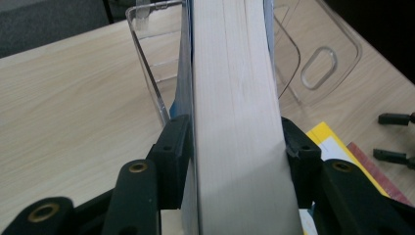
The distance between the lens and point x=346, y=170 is 7 cm.
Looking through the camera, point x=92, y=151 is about 30 cm away.
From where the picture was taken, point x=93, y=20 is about 123 cm away.
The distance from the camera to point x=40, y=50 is 35 cm.
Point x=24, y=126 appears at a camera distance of 30 cm.
